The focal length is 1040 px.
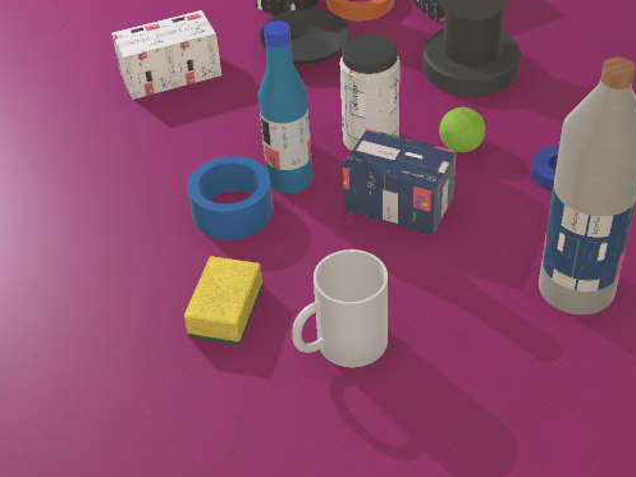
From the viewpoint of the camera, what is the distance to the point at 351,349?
111.8 cm

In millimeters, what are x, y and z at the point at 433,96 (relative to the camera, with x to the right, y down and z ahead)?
(164, -202, 1476)

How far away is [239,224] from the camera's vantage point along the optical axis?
1274 millimetres

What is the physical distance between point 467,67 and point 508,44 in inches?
3.26

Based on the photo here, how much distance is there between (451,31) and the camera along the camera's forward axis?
144.5cm

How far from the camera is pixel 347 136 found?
138.0cm

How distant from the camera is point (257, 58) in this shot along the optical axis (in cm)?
156.1

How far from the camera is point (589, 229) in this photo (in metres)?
1.08

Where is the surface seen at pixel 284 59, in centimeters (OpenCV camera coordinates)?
(-3.9, -20.9, 121.8)

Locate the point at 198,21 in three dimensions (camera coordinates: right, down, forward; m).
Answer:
(-0.171, -0.314, 1.506)

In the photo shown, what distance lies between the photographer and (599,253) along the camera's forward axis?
1.11 metres

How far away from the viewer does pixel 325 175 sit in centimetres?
136.6

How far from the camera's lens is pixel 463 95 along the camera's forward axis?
1467 mm

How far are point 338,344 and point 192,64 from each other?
0.57 metres
